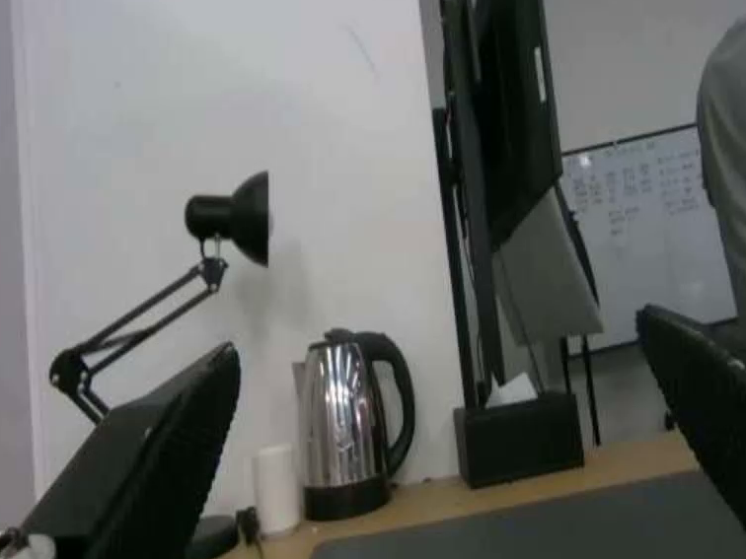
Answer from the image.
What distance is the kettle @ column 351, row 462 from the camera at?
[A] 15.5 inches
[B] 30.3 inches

B

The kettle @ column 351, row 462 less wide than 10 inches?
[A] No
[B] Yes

B

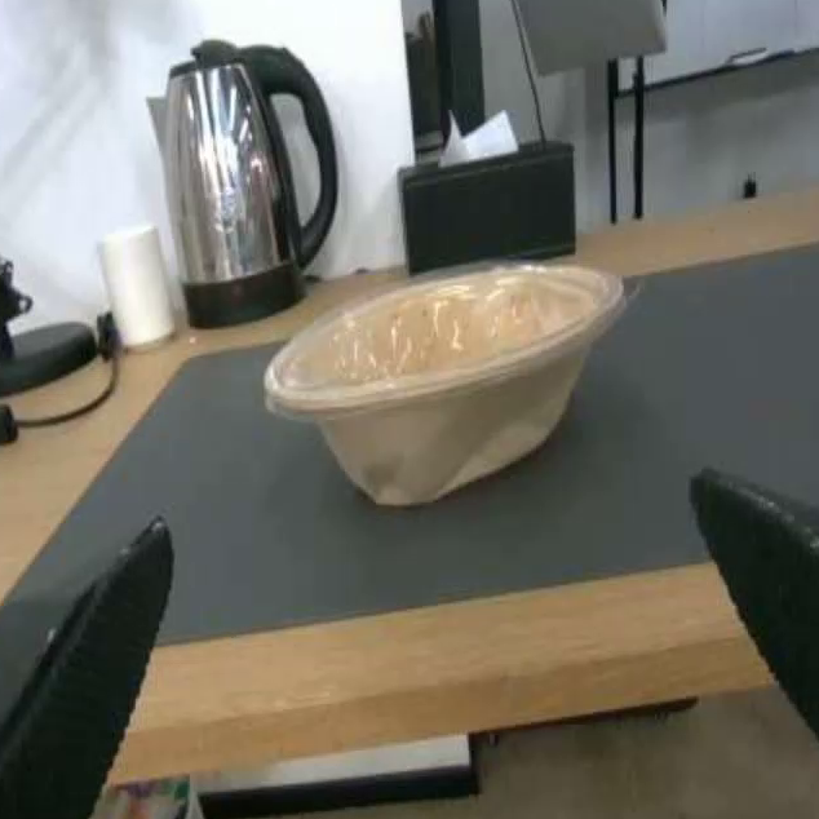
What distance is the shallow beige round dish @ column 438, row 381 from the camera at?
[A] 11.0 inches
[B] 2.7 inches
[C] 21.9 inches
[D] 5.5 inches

A

